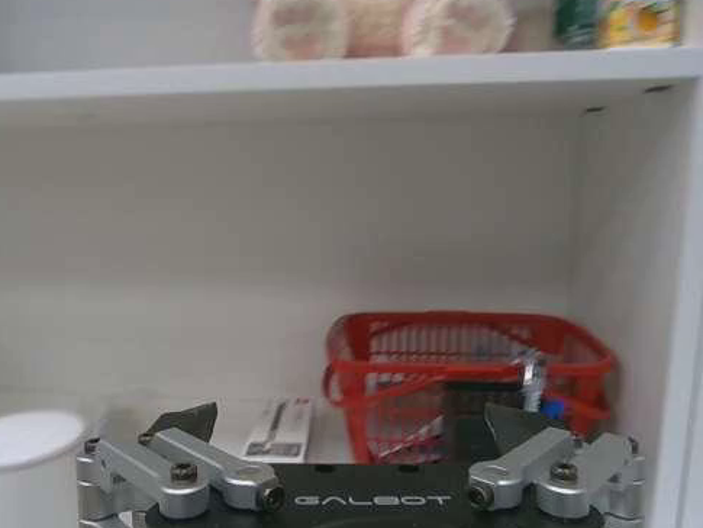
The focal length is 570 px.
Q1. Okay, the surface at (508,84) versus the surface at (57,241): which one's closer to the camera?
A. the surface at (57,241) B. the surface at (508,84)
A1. B. the surface at (508,84)

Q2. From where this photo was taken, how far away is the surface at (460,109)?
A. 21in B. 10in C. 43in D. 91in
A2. A. 21in

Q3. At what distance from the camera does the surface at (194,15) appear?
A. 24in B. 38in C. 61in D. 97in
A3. A. 24in

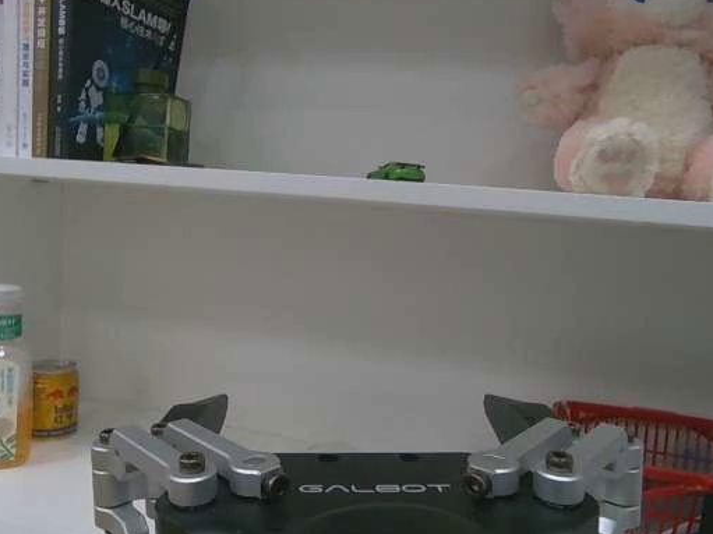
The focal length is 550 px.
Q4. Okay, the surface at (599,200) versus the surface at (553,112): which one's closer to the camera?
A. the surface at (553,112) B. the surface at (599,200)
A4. B. the surface at (599,200)

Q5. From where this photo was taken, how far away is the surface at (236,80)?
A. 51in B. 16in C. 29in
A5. C. 29in

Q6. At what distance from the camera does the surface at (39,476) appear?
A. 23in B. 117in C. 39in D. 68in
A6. A. 23in

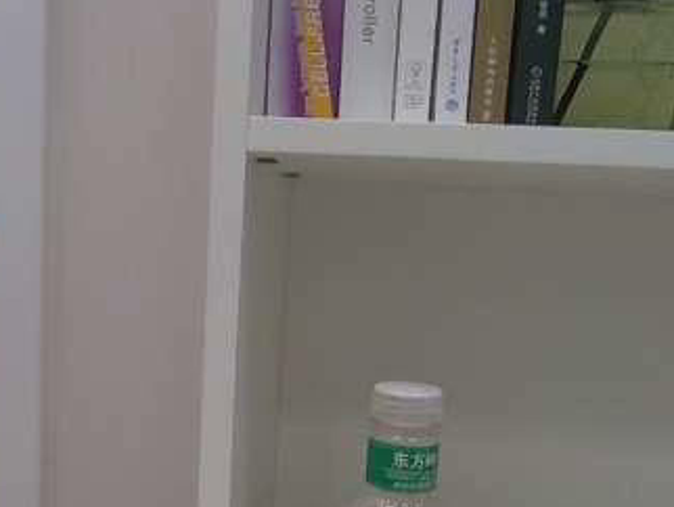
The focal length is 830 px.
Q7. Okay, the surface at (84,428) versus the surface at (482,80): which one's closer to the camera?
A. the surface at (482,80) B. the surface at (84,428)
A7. A. the surface at (482,80)

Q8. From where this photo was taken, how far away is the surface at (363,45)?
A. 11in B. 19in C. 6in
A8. B. 19in

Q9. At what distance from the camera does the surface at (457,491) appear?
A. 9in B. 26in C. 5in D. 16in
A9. B. 26in

